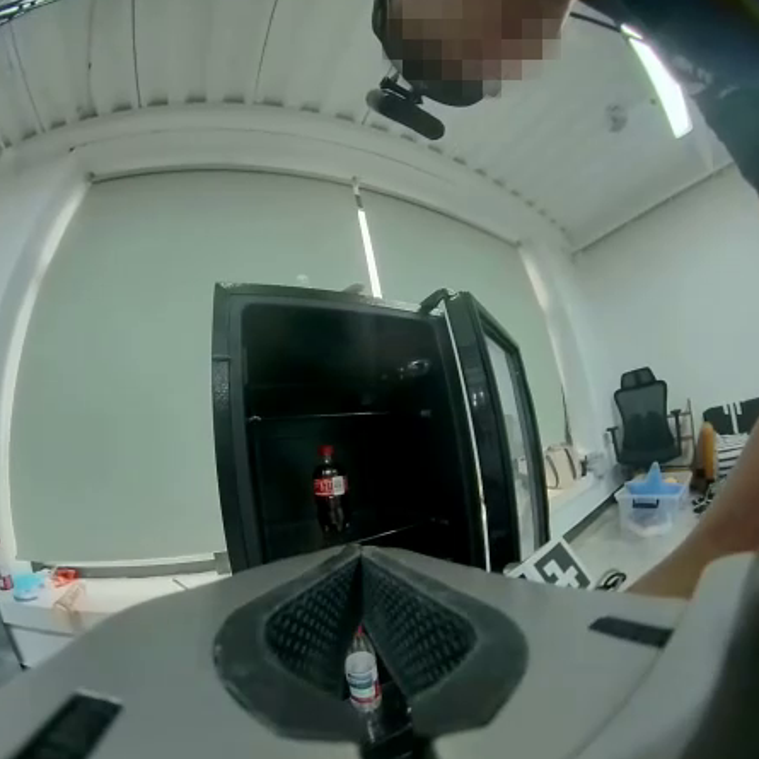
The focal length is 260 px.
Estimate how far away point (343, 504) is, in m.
0.444
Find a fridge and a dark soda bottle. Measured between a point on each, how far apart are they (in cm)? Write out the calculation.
Fridge: pixel (420, 401), depth ≈ 44.8 cm
Dark soda bottle: pixel (330, 480), depth ≈ 44.4 cm
Offset across the image ≈ 21.1 cm
Depth offset = 44.8 - 44.4 = 0.4 cm
Distance = sqrt(offset across the image^2 + depth offset^2) = sqrt(21.1^2 + 0.4^2) = 21.1 cm
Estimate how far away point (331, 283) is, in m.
1.175
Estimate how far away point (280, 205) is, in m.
1.146
